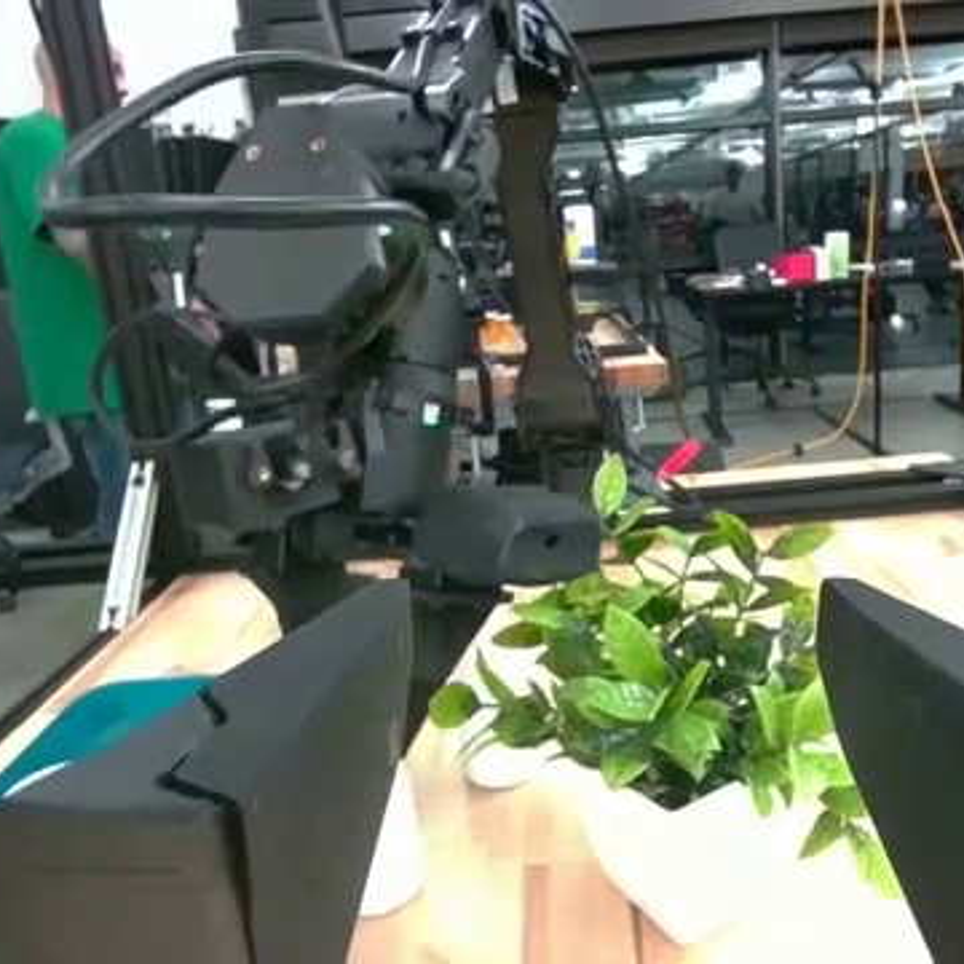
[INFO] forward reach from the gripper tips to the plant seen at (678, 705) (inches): 6.2
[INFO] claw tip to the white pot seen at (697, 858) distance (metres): 0.250
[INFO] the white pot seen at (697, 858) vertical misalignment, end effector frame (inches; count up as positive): -7.4
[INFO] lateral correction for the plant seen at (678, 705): right
